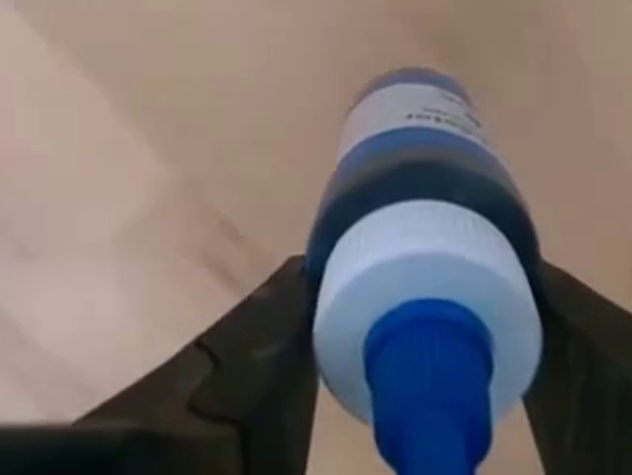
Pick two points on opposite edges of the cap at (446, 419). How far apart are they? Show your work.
True span ≈ 1.3 cm
Edge pixels: (373, 419), (490, 419)
Span in the image = 490 − 373 = 117 px
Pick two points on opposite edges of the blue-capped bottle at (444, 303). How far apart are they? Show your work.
True span ≈ 2.7 cm
Edge pixels: (316, 309), (532, 299)
Span in the image = √((532 − 316)² + (309 − 299)²) = 216 px
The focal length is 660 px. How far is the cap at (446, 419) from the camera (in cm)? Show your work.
Distance from the camera = focal length × true span / span in the image = 660 × 1.3 / 117 = 7.3 cm
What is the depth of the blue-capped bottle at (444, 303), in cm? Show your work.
Distance from the camera = focal length × true span / span in the image = 660 × 2.7 / 216 = 8.3 cm
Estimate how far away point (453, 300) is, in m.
0.082
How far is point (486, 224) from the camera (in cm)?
8.9
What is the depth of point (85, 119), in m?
0.211
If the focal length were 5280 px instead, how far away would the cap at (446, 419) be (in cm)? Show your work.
Distance from the camera = focal length × true span / span in the image = 5280 × 1.3 / 117 = 58.7 cm
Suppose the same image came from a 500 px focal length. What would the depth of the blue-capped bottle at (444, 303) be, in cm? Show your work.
Distance from the camera = focal length × true span / span in the image = 500 × 2.7 / 216 = 6.2 cm
